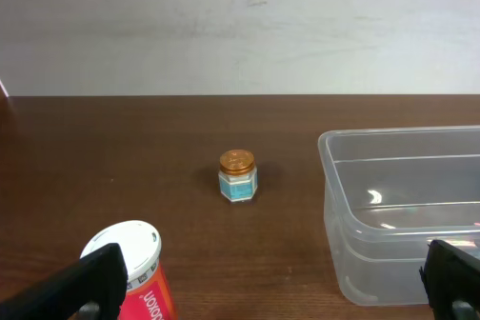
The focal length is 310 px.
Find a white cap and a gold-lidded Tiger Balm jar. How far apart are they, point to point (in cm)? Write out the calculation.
White cap: pixel (134, 233), depth ≈ 16.3 cm
Gold-lidded Tiger Balm jar: pixel (237, 176), depth ≈ 34.0 cm
Gap in the image plane ≈ 3.5 cm
Depth gap = 34.0 - 16.3 = 17.7 cm
Total distance = √(gap in the image plane² + depth gap²) = √(3.5² + 17.7²) = 18.0 cm
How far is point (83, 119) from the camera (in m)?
0.537
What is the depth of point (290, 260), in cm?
29.2
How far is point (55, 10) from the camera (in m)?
0.538
